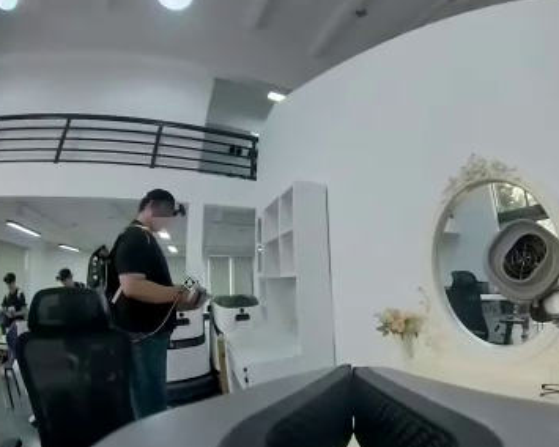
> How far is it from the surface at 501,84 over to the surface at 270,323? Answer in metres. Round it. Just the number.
2.14
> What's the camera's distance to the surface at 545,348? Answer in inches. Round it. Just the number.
13
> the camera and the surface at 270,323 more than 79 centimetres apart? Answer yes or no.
yes
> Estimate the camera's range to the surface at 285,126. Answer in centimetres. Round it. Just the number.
276
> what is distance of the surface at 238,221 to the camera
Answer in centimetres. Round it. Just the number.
446
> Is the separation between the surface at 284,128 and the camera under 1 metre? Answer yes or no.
no
